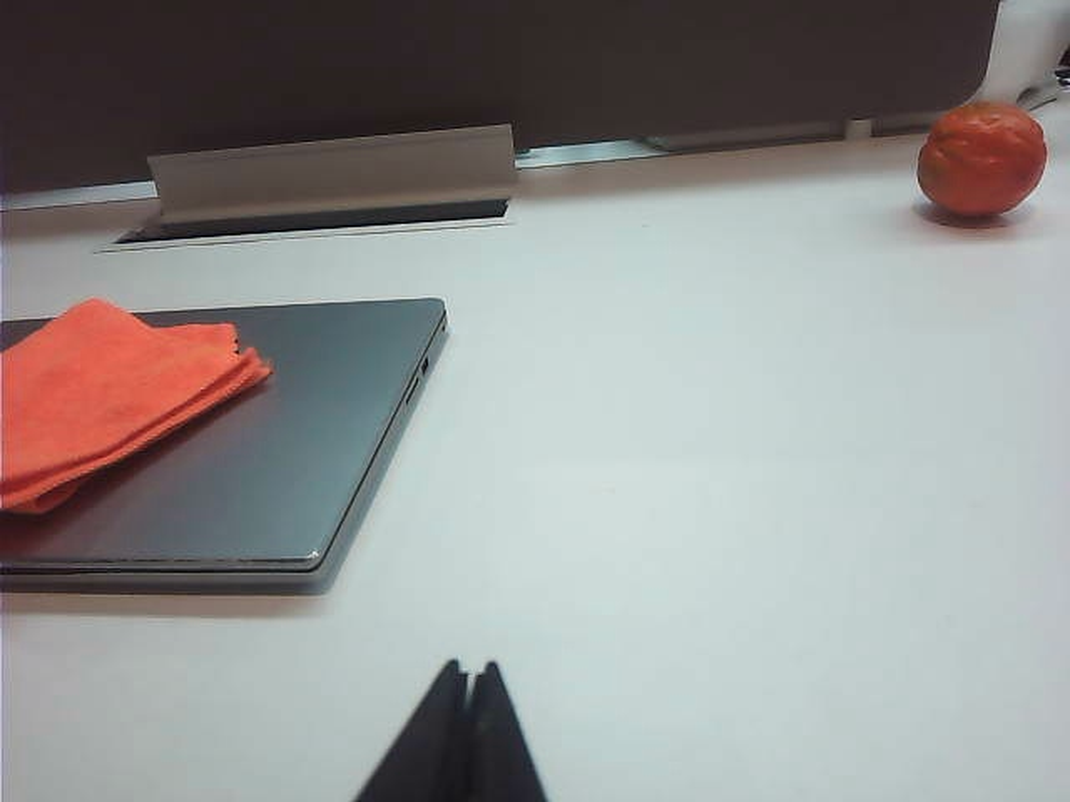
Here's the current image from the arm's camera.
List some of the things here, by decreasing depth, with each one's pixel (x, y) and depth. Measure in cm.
- orange cloth: [86, 391]; 40.0 cm
- gray laptop: [270, 490]; 33.7 cm

